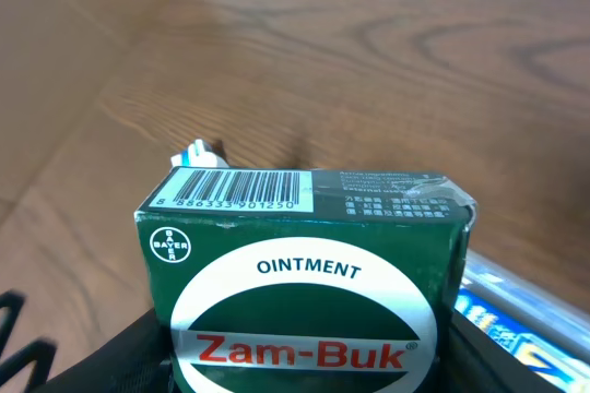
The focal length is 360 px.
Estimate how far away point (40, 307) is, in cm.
52.1
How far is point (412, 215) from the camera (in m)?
0.067
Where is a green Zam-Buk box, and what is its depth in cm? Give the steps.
Location: (305, 260)
Edges: (149, 278), (457, 286)
Apparent size = √((457 − 149)² + (286 − 278)²) = 308 px
Physical size ≈ 6.1 cm
Distance = focal length × physical size ÷ apparent size = 360 × 6.1 ÷ 308 = 7.1 cm
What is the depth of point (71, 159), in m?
0.652
